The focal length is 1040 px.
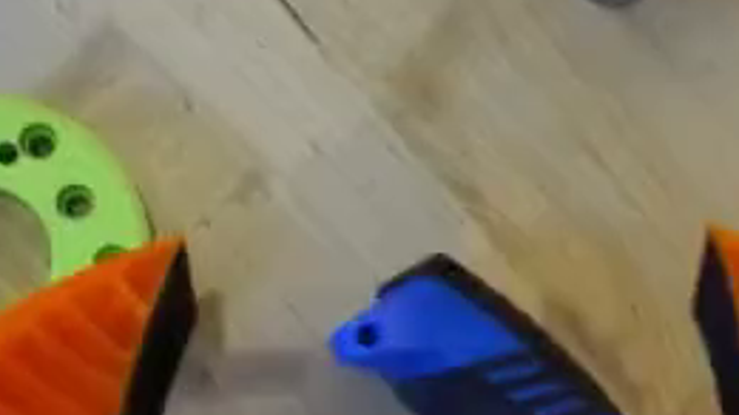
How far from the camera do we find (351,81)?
0.326m

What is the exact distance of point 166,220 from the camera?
308 millimetres

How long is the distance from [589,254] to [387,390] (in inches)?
3.14

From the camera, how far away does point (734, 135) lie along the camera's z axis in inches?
13.84

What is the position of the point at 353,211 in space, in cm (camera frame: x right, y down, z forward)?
(-0.5, 0.1, 32.0)

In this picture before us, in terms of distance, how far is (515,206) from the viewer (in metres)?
0.331

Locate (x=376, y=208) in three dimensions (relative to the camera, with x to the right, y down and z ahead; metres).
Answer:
(0.002, 0.000, 0.322)

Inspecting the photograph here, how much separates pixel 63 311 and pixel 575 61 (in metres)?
0.227

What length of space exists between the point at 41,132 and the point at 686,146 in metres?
0.205

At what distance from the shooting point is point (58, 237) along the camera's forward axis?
0.282 meters

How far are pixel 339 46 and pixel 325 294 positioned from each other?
7.7cm

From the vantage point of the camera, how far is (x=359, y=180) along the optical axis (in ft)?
1.056

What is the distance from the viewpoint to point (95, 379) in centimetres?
14.4

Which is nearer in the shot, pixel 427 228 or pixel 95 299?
pixel 95 299

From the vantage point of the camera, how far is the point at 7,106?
0.934ft

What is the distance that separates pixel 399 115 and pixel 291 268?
0.059m

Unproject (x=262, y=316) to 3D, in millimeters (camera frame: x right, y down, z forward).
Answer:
(-31, 33, 310)

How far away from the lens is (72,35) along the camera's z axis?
1.016 feet

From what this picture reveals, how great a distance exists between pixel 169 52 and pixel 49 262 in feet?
0.234
